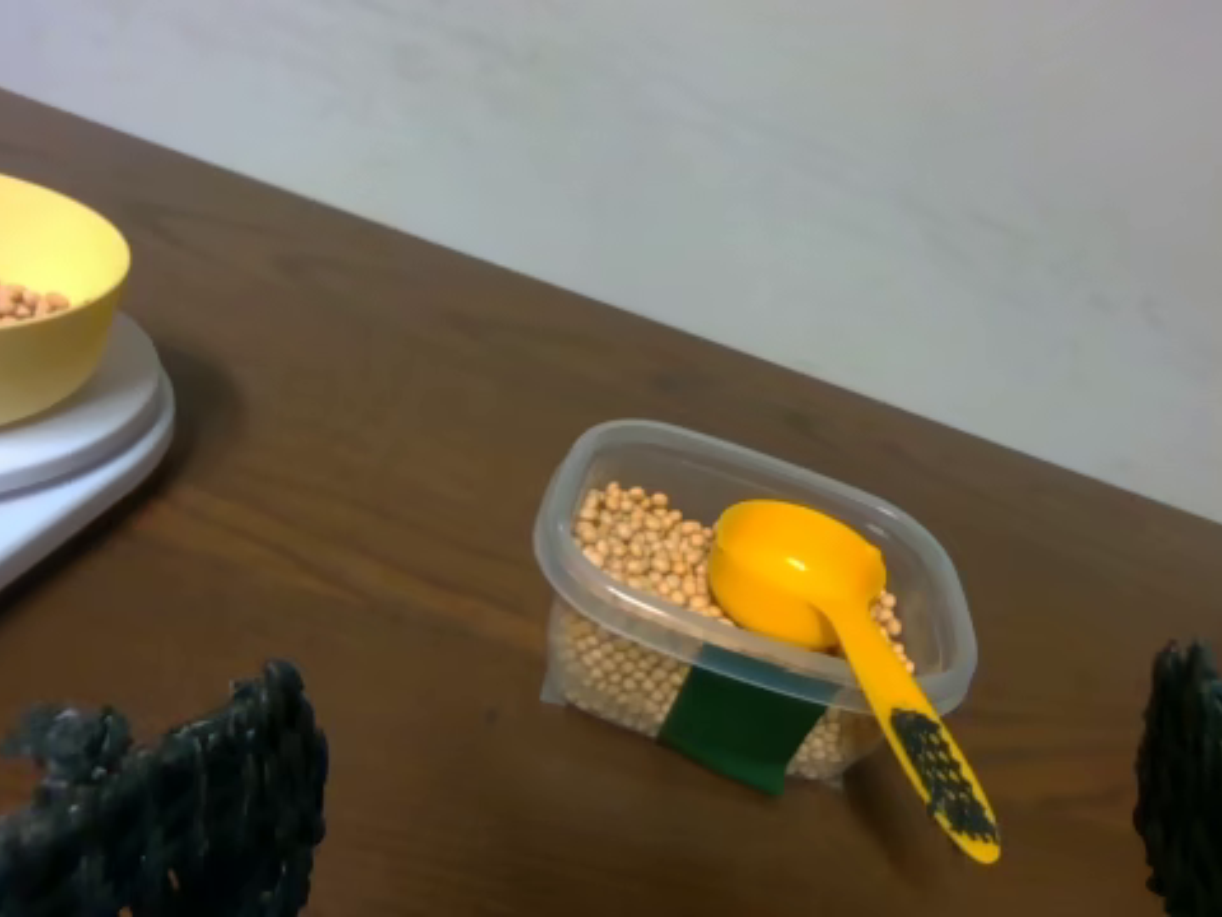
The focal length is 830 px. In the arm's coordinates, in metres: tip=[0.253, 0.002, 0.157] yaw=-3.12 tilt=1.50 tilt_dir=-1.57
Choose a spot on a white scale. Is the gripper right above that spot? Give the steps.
White scale: pixel (14, 485)
Spot straight below the gripper: below the image
Error right in the image ≈ -0.193 m
Error up in the image ≈ 0.152 m
Image right, in the arm's axes = (cos(yaw), sin(yaw)) = (cos(-3.12), sin(-3.12)) = (-1.000, -0.022)
Image up, in the arm's axes = (-sin(yaw), cos(yaw)) = (0.022, -1.000)
Move = error right × image right + error up × image up = -0.193 × (-1.000, -0.022) + 0.152 × (0.022, -1.000) = (0.196, -0.148) m
Target = tip + move = (0.253, 0.002) + (0.196, -0.148) = (0.449, -0.146) m
Length of the move = √(0.196² + (-0.148)²) = 0.246 m
Lined up (within 0.02 m)? 0.246 ≥ 0.02, so no
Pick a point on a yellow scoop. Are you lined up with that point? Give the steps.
Yellow scoop: pixel (793, 569)
Spot straight below the gripper: below the image
Error right in the image ≈ 0.060 m
Error up in the image ≈ 0.183 m
Image right, in the arm's axes = (cos(yaw), sin(yaw)) = (cos(-3.12), sin(-3.12)) = (-1.000, -0.022)
Image up, in the arm's axes = (-sin(yaw), cos(yaw)) = (0.022, -1.000)
Move = error right × image right + error up × image up = 0.060 × (-1.000, -0.022) + 0.183 × (0.022, -1.000) = (-0.056, -0.184) m
Target = tip + move = (0.253, 0.002) + (-0.056, -0.184) = (0.197, -0.182) m
Length of the move = √((-0.056)² + (-0.184)²) = 0.192 m
Lined up (within 0.02 m)? 0.192 ≥ 0.02, so no
